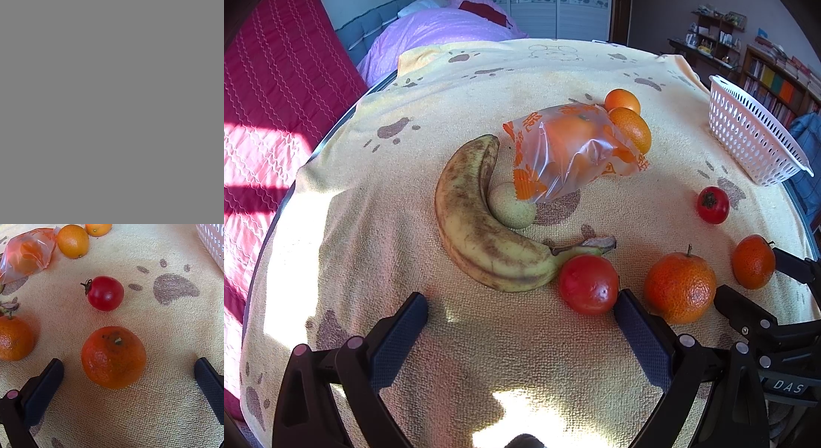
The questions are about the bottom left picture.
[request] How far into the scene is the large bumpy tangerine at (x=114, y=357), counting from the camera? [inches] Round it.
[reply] 3 inches
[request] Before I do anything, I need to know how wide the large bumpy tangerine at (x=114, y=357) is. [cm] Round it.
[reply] 4 centimetres
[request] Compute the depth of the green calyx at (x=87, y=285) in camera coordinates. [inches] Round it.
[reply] 5 inches
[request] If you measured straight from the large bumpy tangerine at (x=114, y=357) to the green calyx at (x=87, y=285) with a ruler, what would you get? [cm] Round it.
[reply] 7 centimetres
